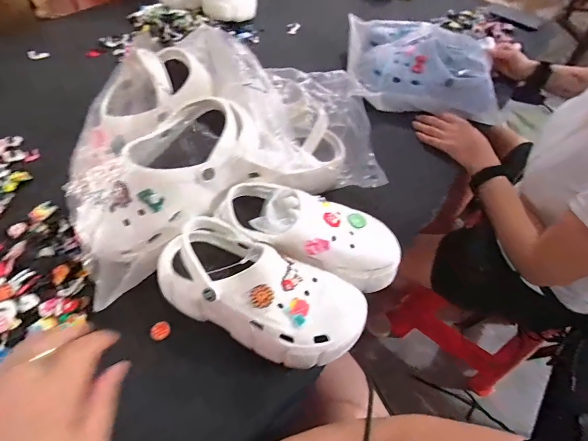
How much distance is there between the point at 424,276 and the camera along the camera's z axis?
881 millimetres

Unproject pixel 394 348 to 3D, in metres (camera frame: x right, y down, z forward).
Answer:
(0.351, 0.444, 1.225)

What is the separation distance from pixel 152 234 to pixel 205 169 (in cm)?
10.3

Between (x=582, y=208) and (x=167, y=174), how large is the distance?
51.6 centimetres

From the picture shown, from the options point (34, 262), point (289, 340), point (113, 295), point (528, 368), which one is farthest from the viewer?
point (528, 368)

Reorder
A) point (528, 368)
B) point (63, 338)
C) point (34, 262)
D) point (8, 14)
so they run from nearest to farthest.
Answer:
point (63, 338)
point (34, 262)
point (528, 368)
point (8, 14)

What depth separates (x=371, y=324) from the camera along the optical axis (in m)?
1.259

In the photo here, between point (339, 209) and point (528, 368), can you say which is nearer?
point (339, 209)

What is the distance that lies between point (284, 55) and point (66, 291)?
3.270 feet

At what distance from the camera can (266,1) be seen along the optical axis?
113.5cm

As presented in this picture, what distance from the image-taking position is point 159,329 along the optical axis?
1.432 feet

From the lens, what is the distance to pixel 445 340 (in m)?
1.163

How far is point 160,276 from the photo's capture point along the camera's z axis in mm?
430

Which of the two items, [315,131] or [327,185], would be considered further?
[327,185]

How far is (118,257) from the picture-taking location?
436 millimetres

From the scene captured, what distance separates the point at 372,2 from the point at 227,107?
0.914 metres

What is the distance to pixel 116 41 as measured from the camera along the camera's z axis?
2.698 feet

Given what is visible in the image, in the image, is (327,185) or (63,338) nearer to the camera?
(63,338)

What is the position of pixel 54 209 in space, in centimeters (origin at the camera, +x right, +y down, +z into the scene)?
(-35.3, -1.6, 54.2)

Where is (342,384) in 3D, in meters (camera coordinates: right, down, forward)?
(0.082, 0.271, 0.590)

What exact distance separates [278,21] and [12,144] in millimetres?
853

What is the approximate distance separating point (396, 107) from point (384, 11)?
53.4 centimetres

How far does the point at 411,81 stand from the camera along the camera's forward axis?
703mm
